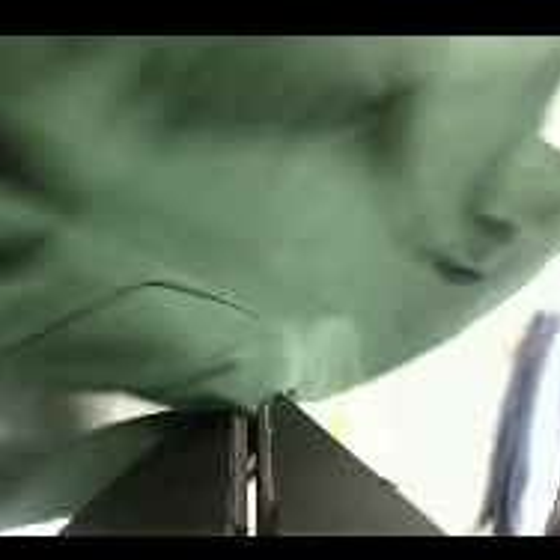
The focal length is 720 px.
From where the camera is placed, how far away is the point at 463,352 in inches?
23.84

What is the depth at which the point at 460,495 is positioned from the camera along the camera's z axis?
26.10 inches

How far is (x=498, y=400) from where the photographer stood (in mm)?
707

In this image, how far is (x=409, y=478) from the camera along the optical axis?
22.10 inches

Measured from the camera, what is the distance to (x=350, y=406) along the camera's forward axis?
1.499 feet

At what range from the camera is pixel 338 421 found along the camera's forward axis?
1.468 ft

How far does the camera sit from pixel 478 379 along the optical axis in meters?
0.648

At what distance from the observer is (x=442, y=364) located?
57.4cm
